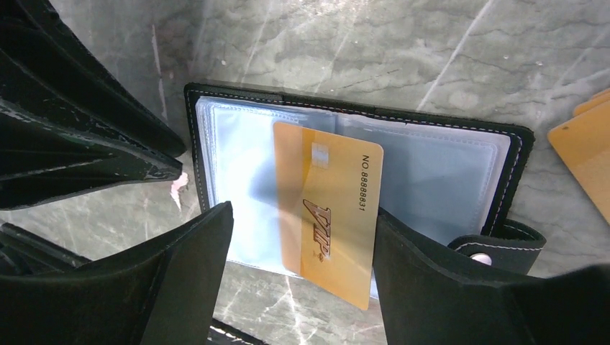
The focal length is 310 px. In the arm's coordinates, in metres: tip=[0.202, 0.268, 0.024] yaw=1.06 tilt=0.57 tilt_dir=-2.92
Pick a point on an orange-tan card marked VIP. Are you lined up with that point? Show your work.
Orange-tan card marked VIP: pixel (326, 163)
Going straight down, the gripper lands at: (300, 207)
Gap right in the image ≈ 0.013 m
Gap up in the image ≈ 0.027 m
Image right, in the arm's axes = (cos(yaw), sin(yaw)) = (cos(1.06), sin(1.06)) = (0.489, 0.872)
Image up, in the arm's axes = (-sin(yaw), cos(yaw)) = (-0.872, 0.489)
Move = gap right · image right + gap up · image up = 0.013 · (0.489, 0.872) + 0.027 · (-0.872, 0.489) = (-0.017, 0.025) m
New position = tip + move = (0.202, 0.268) + (-0.017, 0.025) = (0.185, 0.293) m
Distance to move = √((-0.017)² + 0.025²) = 0.030 m
Lined up (within 0.02 m)? 0.030 ≥ 0.02, so no
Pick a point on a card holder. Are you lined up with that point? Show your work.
Card holder: pixel (460, 154)
Going straight down, the gripper lands at: (300, 207)
Gap right in the image ≈ 0.065 m
Gap up in the image ≈ 0.033 m
Image right, in the arm's axes = (cos(yaw), sin(yaw)) = (cos(1.06), sin(1.06)) = (0.489, 0.872)
Image up, in the arm's axes = (-sin(yaw), cos(yaw)) = (-0.872, 0.489)
Move = gap right · image right + gap up · image up = 0.065 · (0.489, 0.872) + 0.033 · (-0.872, 0.489) = (0.003, 0.073) m
New position = tip + move = (0.202, 0.268) + (0.003, 0.073) = (0.205, 0.341) m
Distance to move = √(0.003² + 0.073²) = 0.073 m
Lined up (within 0.02 m)? 0.073 ≥ 0.02, so no
